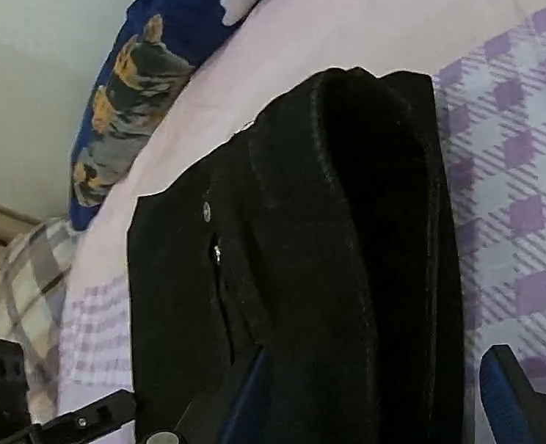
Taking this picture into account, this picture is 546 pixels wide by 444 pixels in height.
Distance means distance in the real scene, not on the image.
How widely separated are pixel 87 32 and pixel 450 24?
0.66 m

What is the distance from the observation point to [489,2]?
17.1cm

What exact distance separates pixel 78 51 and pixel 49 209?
627mm

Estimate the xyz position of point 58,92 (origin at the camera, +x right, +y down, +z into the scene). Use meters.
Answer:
(-0.429, -0.246, 0.790)

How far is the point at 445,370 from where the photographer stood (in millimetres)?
125

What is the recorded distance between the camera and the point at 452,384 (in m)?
0.12

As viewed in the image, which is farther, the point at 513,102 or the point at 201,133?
the point at 201,133

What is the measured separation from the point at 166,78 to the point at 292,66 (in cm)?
27.9

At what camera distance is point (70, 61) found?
0.72 metres

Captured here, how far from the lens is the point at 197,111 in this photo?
45.7 centimetres

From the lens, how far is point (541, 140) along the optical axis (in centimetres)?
13.2

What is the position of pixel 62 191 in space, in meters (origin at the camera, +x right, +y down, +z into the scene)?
(-0.561, -0.080, 1.100)

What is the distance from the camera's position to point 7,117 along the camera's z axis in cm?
86.3

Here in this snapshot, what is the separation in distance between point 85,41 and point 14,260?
60.5 cm

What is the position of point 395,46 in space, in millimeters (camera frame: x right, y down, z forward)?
(60, -92, 217)

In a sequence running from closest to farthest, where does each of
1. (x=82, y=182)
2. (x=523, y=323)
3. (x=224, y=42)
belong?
(x=523, y=323)
(x=224, y=42)
(x=82, y=182)

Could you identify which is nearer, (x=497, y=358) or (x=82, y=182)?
(x=497, y=358)

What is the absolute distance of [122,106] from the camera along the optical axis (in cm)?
57.5

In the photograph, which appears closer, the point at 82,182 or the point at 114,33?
the point at 114,33

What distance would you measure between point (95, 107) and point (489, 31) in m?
0.57

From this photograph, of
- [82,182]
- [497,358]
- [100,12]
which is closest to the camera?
[497,358]

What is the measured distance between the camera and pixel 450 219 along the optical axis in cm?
14.7

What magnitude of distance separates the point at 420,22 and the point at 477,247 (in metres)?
0.13
